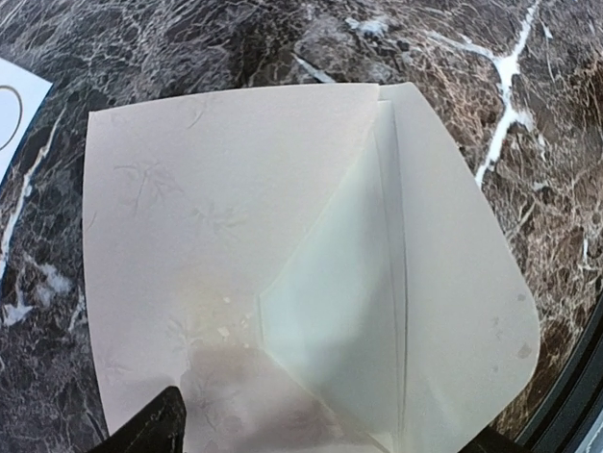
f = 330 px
The surface at 361,56 — depth?
(A) 116 millimeters
(B) 73 millimeters
A
Determine the distance from the surface at 297,87 to the surface at 115,213.
(A) 79 millimeters
(B) 37 millimeters
(C) 18 millimeters
(D) 168 millimeters
A
Based on this photo, what's the distance between the surface at 491,66 and the surface at 480,72 (millimeters)? A rough figure will do.
9 millimeters
Checking: how far is the surface at 361,56 from the surface at 107,64?
(A) 151 millimeters
(B) 222 millimeters
(C) 103 millimeters
C
